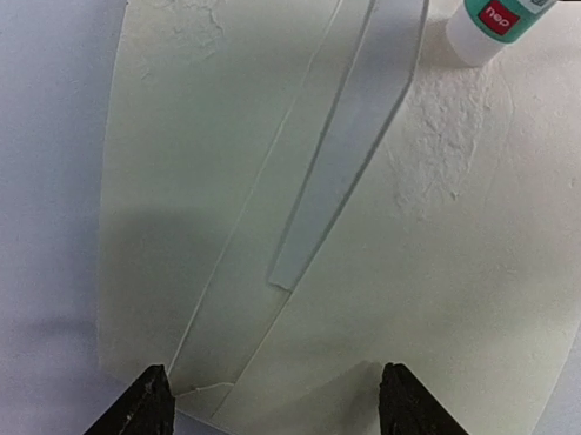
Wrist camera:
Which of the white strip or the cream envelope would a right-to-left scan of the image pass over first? the cream envelope
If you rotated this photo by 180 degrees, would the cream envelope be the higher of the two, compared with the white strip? yes
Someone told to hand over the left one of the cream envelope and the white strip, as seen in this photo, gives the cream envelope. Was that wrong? yes
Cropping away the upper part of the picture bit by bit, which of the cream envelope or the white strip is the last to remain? the cream envelope
